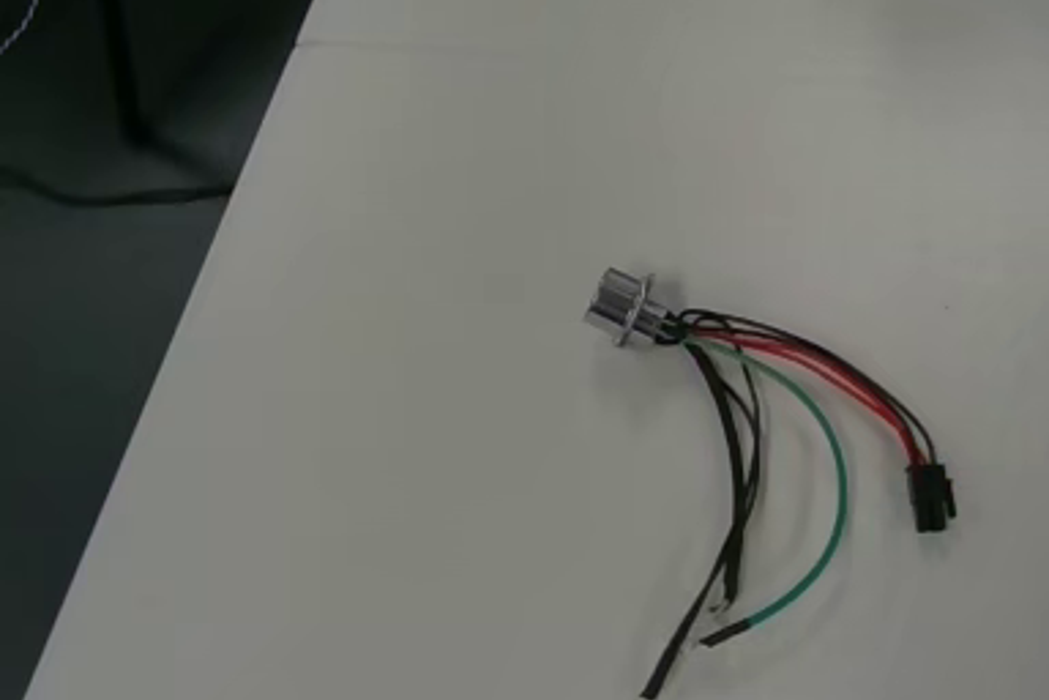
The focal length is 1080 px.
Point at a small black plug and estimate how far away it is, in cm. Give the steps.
Location: (930, 496)
Endpoints: (927, 462), (937, 532)
Size in pixels = √((937 - 927)² + (532 - 462)²) = 71 px
Actual size ≈ 2.7 cm
Distance from the camera = focal length × actual size / size in pixels = 1080 × 2.7 / 71 = 41.1 cm
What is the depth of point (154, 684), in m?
0.43
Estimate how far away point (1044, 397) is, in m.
0.44
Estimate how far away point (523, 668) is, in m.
0.41
